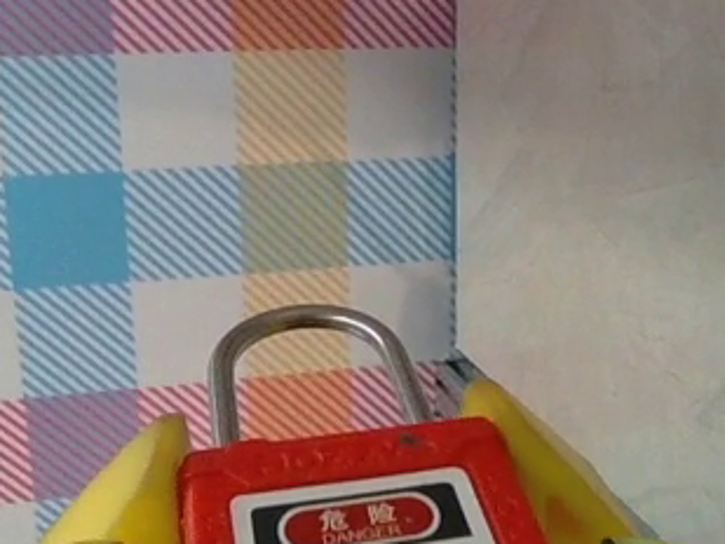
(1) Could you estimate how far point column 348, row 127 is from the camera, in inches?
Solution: 28.6 in.
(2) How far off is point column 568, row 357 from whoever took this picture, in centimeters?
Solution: 53.5 cm.
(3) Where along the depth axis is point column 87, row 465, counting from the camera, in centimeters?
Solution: 73.7 cm.
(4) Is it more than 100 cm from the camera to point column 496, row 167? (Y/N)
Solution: N.
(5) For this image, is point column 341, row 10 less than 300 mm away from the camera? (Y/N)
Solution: N.
